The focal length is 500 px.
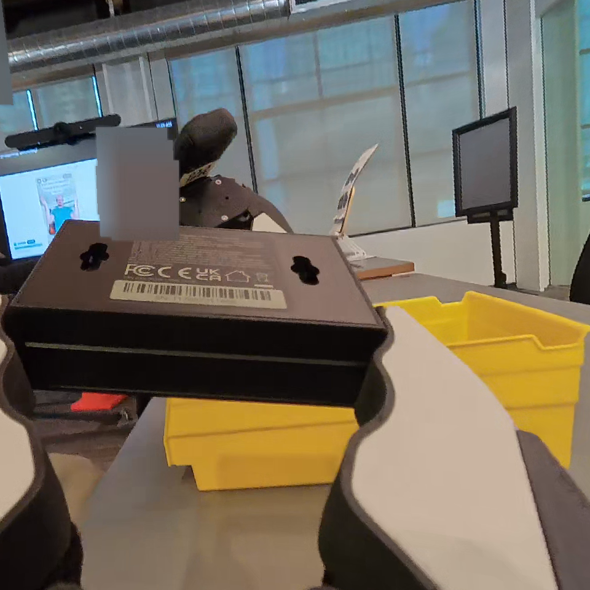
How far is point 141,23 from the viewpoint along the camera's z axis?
4139 mm

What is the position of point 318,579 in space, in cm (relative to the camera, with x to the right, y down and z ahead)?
(1.1, 16.0, 27.2)

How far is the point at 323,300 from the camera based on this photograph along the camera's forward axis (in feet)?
0.40

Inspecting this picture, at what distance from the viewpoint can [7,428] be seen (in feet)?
0.24

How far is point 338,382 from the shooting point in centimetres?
12.0

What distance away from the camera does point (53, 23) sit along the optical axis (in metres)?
4.20

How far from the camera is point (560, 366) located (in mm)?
355

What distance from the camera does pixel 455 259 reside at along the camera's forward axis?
528.5 centimetres

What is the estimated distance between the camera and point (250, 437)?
1.211 ft

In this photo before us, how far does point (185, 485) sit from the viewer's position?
0.39m
